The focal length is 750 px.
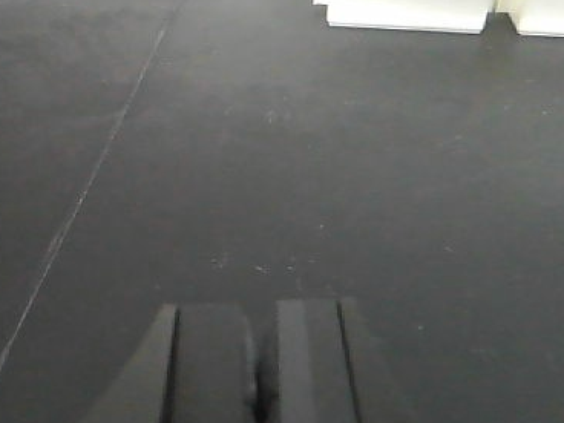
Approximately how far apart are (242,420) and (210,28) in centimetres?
56.8

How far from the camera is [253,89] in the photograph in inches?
20.97

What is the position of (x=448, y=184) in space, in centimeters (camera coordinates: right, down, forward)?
(9.6, -1.6, 43.9)

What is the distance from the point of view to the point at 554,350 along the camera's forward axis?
13.24 inches

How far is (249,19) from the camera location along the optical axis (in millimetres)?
642

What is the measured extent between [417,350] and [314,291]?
0.06 meters

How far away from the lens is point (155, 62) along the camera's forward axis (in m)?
0.56

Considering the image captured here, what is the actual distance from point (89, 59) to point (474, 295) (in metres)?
0.35

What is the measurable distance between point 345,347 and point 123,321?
0.830 ft

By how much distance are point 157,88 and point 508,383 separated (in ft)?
1.05

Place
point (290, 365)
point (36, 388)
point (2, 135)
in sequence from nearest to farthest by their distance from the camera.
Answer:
point (290, 365), point (36, 388), point (2, 135)

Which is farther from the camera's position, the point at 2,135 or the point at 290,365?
the point at 2,135

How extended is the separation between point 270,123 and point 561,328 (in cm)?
22.4

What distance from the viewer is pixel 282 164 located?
0.45 m

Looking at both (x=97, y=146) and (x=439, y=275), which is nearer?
(x=439, y=275)

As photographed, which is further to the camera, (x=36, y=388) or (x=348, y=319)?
(x=36, y=388)

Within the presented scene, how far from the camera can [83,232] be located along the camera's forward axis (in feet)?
1.27

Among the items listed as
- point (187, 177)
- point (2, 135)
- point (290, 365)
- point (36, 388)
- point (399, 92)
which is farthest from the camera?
point (399, 92)

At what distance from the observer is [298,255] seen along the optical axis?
1.249ft

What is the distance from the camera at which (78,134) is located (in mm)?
470

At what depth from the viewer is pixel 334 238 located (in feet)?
1.29

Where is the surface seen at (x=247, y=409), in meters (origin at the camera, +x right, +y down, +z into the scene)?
(-0.004, 0.023, 0.089)

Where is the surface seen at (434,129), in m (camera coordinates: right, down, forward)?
(0.099, -0.054, 0.494)
